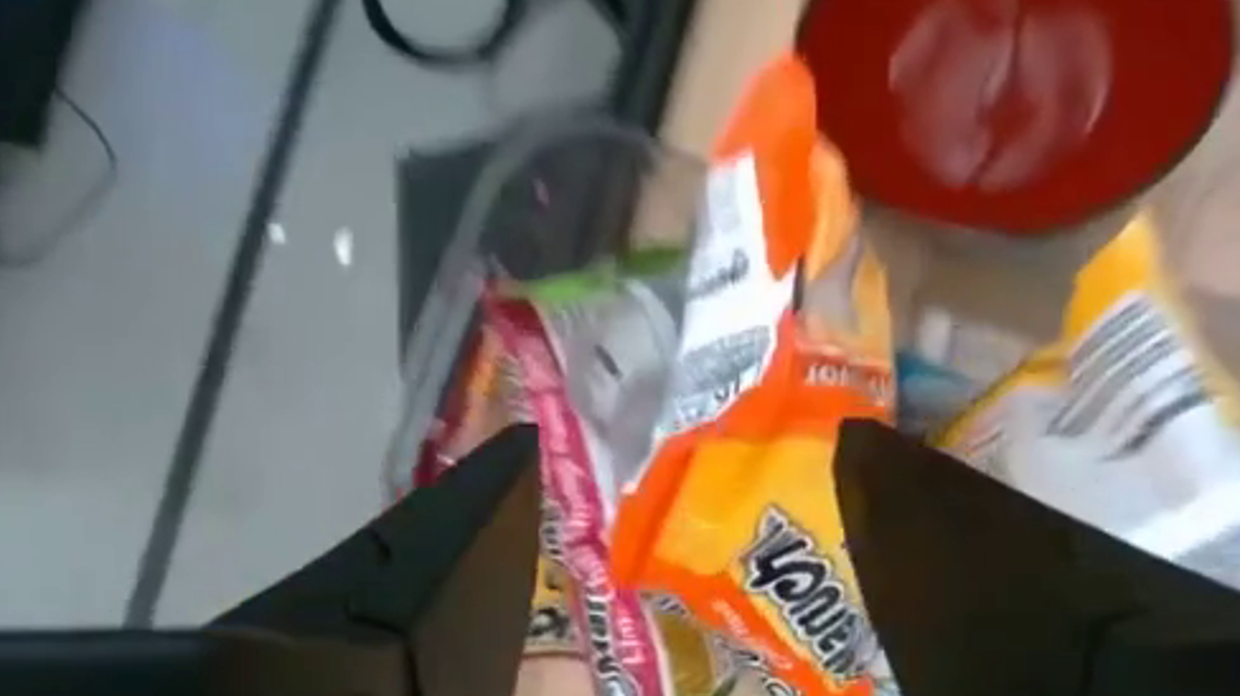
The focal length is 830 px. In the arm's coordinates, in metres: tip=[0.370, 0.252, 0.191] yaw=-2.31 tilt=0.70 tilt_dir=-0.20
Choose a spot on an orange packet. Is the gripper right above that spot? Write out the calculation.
Orange packet: at (783, 435)
Spot straight below the gripper: (755, 460)
Offset right in the image ≈ 0.004 m
Offset up in the image ≈ 0.005 m
Image right, in the arm's axes = (cos(yaw), sin(yaw)) = (cos(-2.31), sin(-2.31)) = (-0.674, -0.739)
Image up, in the arm's axes = (-sin(yaw), cos(yaw)) = (0.739, -0.674)
Move = offset right · image right + offset up · image up = 0.004 · (-0.674, -0.739) + 0.005 · (0.739, -0.674) = (0.001, -0.006) m
New position = tip + move = (0.370, 0.252) + (0.001, -0.006) = (0.371, 0.246) m
Length of the move = √(0.001² + (-0.006)²) = 0.006 m
Lined up (within 0.02 m)? 0.006 < 0.02, so yes
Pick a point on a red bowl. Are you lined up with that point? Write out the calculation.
Red bowl: at (1020, 41)
Spot straight below the gripper: (755, 460)
Offset right in the image ≈ 0.061 m
Offset up in the image ≈ 0.130 m
Image right, in the arm's axes = (cos(yaw), sin(yaw)) = (cos(-2.31), sin(-2.31)) = (-0.674, -0.739)
Image up, in the arm's axes = (-sin(yaw), cos(yaw)) = (0.739, -0.674)
Move = offset right · image right + offset up · image up = 0.061 · (-0.674, -0.739) + 0.130 · (0.739, -0.674) = (0.055, -0.133) m
New position = tip + move = (0.370, 0.252) + (0.055, -0.133) = (0.425, 0.119) m
Length of the move = √(0.055² + (-0.133)²) = 0.144 m
Lined up (within 0.02 m)? 0.144 ≥ 0.02, so no
